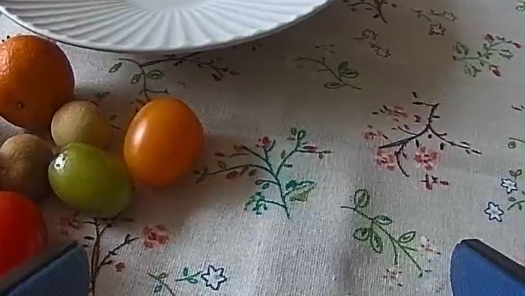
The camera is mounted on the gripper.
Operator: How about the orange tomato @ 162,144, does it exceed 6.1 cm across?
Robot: No.
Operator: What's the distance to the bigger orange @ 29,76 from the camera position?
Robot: 22.3 cm.
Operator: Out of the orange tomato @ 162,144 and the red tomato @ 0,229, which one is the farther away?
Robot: The orange tomato.
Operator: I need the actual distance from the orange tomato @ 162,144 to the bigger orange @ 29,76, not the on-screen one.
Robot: 6.7 cm.
